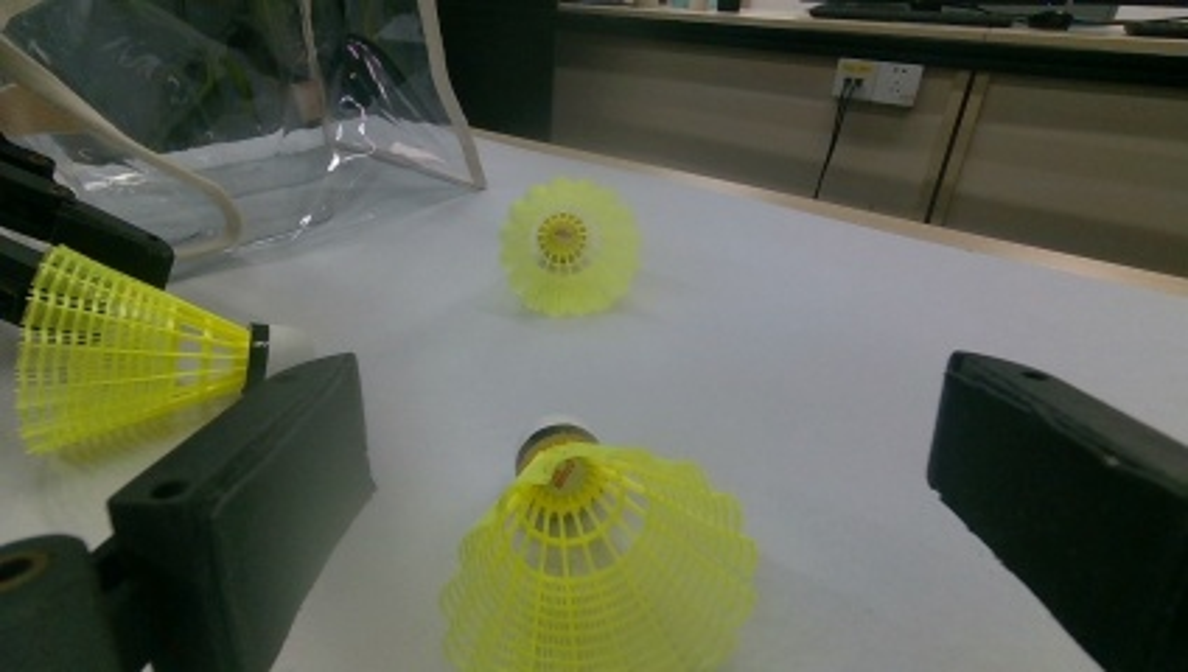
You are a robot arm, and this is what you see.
the yellow shuttlecock at (570, 236) width, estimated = 64 millimeters.
closer: the yellow shuttlecock at (570, 236) or the wall socket = The yellow shuttlecock.
the wall socket at (889, 79) → the cream strap at (43, 88) length = 1370 millimeters.
